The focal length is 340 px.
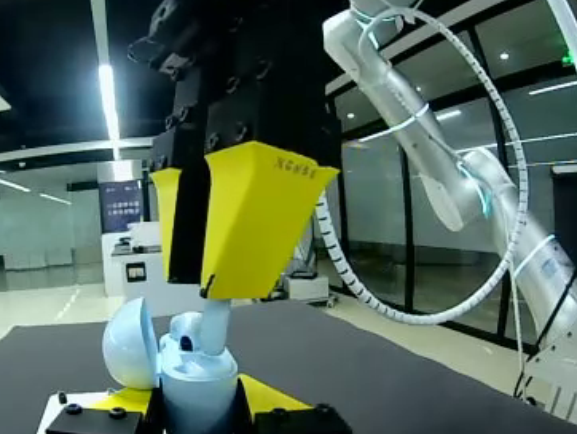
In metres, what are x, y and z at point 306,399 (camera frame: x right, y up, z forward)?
(0.029, -0.199, 0.335)

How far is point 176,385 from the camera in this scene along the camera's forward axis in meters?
0.08

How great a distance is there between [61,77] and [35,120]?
118.5 cm

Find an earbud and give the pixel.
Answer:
(201, 329)

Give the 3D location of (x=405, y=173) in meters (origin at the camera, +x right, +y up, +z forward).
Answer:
(1.096, 0.415, 2.971)

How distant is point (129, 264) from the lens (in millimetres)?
2257

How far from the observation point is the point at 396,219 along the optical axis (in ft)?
10.06

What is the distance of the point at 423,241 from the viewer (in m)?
2.81

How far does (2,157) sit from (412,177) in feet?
17.63

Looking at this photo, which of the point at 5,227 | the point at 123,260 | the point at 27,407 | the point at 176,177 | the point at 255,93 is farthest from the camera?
the point at 5,227

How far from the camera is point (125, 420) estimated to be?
64 mm

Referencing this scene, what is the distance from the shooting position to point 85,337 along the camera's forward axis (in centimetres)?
51.4

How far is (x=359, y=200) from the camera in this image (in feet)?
11.57

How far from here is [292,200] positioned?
0.256 ft

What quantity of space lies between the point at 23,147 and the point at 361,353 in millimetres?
5332

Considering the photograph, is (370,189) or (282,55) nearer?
(282,55)

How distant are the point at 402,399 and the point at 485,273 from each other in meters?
2.41

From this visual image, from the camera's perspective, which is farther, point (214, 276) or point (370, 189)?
point (370, 189)
